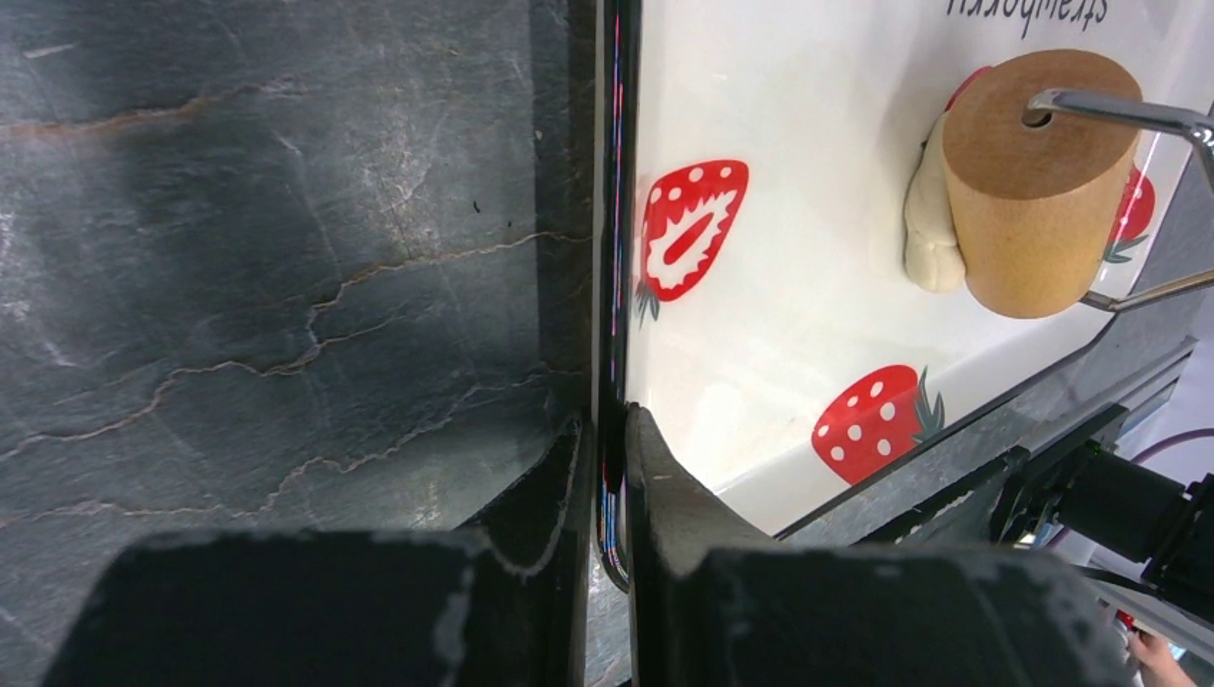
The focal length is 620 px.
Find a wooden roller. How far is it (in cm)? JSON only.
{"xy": [1034, 178], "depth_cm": 16.6}
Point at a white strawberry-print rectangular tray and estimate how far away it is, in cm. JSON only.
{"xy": [806, 364], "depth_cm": 19.8}
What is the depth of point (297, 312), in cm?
10.4
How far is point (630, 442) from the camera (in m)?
0.127
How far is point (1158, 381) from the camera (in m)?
0.572
